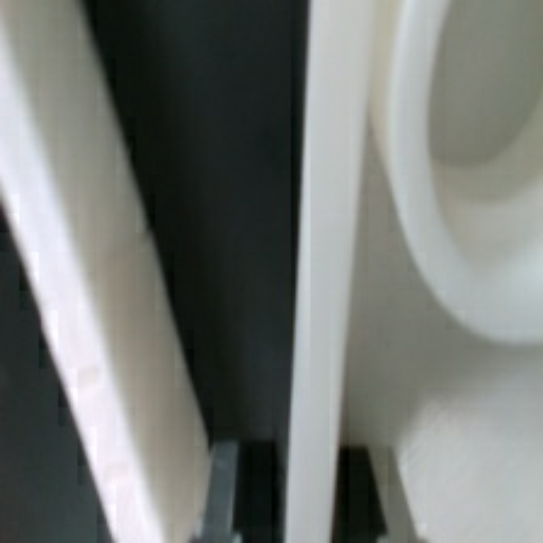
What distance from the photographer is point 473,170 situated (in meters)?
0.109

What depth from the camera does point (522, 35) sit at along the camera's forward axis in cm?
8.7

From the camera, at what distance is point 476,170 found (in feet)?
0.356
